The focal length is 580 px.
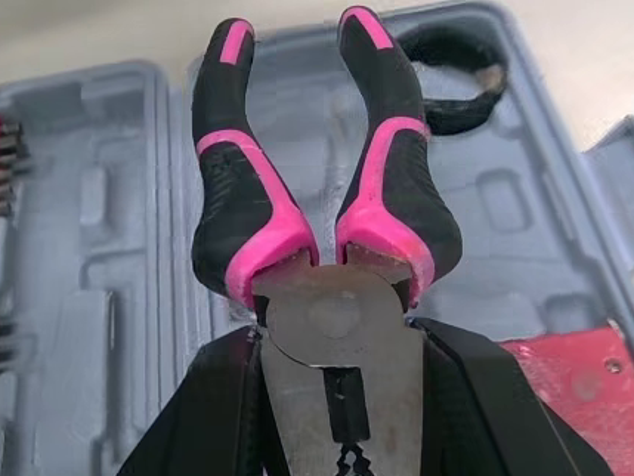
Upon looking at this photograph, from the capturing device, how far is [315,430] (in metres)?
0.073

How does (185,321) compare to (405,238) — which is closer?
(405,238)

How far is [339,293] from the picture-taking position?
0.288ft

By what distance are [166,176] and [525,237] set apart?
0.385 feet

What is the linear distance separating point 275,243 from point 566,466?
53mm

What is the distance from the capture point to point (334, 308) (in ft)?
0.281

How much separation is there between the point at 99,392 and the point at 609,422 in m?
0.133

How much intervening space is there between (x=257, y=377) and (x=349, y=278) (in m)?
0.023

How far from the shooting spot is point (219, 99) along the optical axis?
12.3cm

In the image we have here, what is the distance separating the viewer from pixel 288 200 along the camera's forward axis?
10.3 centimetres

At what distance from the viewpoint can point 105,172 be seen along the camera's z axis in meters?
0.206

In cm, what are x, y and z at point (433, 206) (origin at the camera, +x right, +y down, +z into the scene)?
(2.0, -0.5, 10.4)

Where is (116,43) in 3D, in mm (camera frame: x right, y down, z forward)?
(-90, -87, 263)

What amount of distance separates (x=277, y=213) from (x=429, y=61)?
15.1cm

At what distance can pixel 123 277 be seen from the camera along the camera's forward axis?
18.5cm

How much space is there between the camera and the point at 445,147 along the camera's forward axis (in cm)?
20.6

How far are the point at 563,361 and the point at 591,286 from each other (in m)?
0.032

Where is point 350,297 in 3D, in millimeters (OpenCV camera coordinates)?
(5, 9, 87)

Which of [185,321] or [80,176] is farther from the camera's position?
[80,176]

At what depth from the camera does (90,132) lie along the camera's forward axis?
0.730 ft

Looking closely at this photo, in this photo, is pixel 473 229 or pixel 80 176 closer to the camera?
pixel 473 229

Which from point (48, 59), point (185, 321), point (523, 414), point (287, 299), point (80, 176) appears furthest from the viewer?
point (48, 59)

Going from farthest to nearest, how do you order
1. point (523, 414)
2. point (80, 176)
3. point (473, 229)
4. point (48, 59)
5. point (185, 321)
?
point (48, 59)
point (80, 176)
point (473, 229)
point (185, 321)
point (523, 414)
